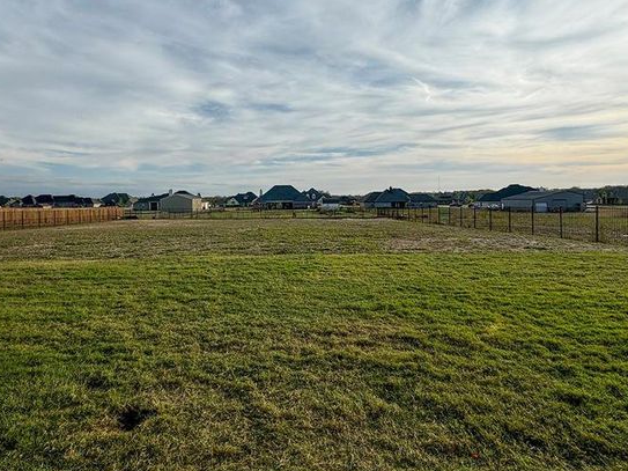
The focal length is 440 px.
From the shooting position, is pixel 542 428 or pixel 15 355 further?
pixel 15 355

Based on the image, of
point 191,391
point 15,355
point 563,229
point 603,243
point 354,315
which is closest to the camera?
point 191,391

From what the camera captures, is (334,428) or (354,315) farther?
(354,315)

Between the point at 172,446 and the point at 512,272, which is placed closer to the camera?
the point at 172,446

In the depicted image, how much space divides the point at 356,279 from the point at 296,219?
32.5 metres

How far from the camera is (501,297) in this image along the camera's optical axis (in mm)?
7538

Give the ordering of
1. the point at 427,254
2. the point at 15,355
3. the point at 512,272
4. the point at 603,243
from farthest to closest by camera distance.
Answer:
the point at 603,243 → the point at 427,254 → the point at 512,272 → the point at 15,355

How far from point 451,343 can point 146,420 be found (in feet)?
11.3

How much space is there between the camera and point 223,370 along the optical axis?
14.5 feet

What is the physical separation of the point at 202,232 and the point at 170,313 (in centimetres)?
1875

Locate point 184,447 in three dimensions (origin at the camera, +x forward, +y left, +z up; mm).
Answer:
(3094, 901, -1443)

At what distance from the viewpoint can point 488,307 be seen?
693 cm

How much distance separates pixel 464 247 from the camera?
52.7 feet

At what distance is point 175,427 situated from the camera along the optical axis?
3345 millimetres

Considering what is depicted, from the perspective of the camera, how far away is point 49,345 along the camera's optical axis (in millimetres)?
5010

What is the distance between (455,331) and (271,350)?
7.68ft

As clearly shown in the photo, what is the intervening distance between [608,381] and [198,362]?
12.8 ft

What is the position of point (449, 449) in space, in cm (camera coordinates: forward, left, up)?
(318, -90, -143)

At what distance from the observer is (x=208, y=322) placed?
19.6ft

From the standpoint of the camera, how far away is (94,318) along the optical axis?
6.12m

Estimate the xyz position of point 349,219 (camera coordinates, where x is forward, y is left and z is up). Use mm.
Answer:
(42745, -3355, 1696)

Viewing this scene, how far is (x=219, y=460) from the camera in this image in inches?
116

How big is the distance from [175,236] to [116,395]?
18292mm
